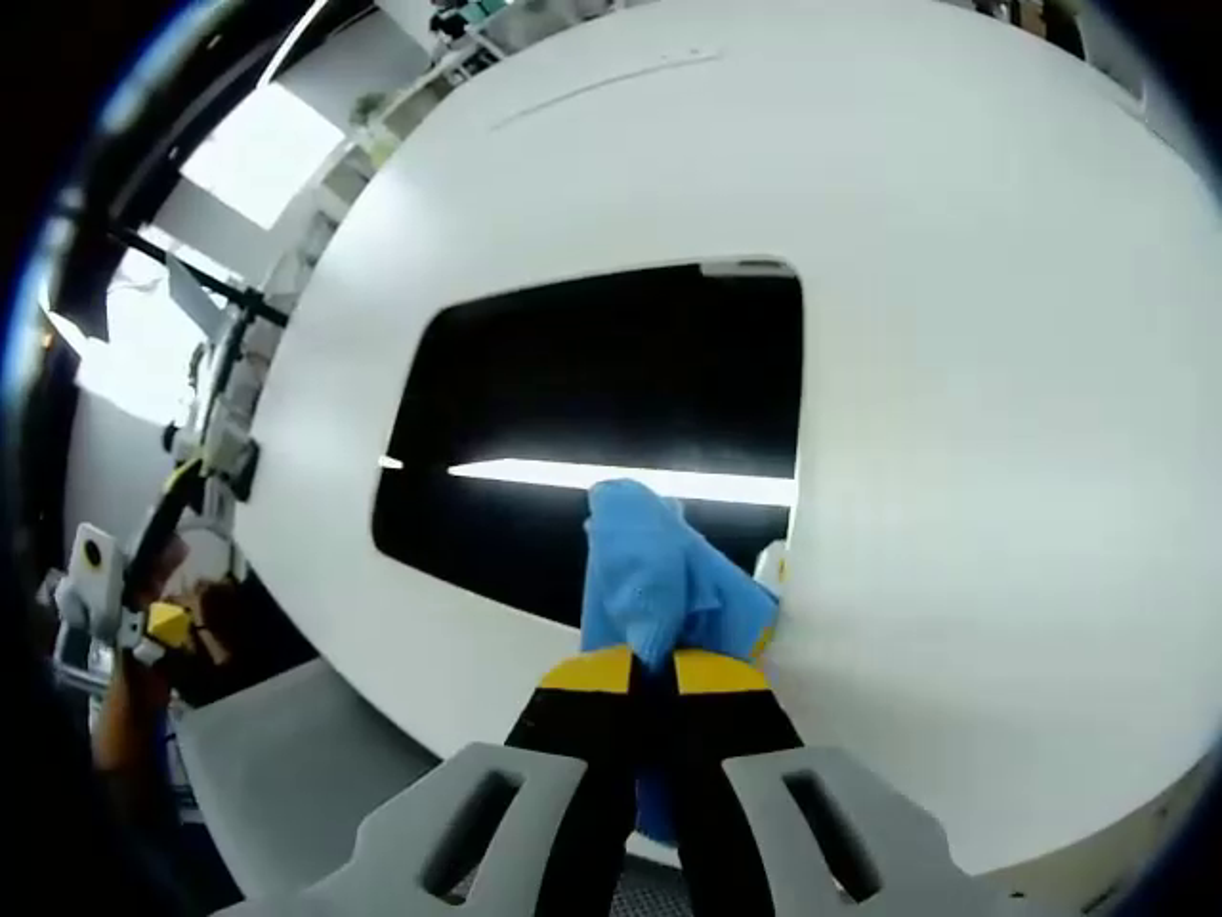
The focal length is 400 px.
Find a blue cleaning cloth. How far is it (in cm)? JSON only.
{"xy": [663, 591], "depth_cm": 10.4}
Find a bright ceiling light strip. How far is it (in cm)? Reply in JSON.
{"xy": [690, 486], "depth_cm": 13.8}
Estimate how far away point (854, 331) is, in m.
0.132
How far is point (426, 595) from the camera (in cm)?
18.3
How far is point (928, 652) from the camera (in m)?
0.097
